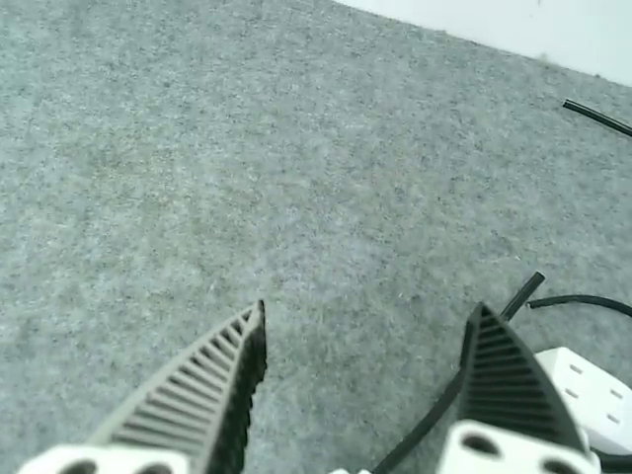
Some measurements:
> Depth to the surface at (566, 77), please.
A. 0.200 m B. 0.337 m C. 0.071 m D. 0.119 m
B
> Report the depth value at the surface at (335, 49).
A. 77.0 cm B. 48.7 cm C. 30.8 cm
C
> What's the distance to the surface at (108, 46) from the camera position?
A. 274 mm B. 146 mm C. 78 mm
A
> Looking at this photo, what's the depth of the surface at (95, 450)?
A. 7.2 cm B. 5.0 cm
A
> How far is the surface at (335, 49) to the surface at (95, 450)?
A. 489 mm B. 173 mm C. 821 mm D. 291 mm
D
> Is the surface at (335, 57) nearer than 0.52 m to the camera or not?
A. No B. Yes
B
